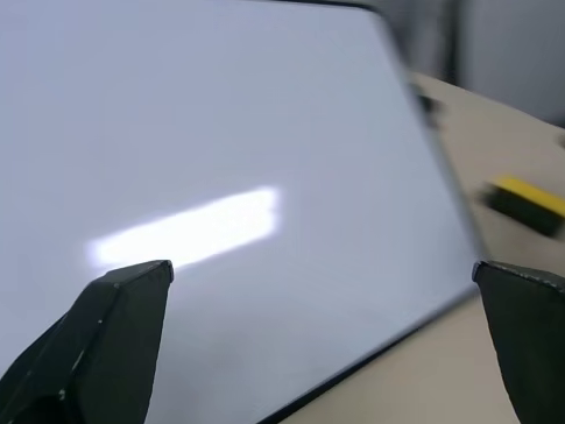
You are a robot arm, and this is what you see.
The distance from the camera to the point at (x=99, y=347) is 6.5 cm.
The distance from the camera to the point at (x=485, y=271) is 10.0 cm.
The distance from the camera to the point at (x=425, y=309) is 25.4 cm.
The distance from the camera to the point at (x=553, y=283) is 7.6 cm.
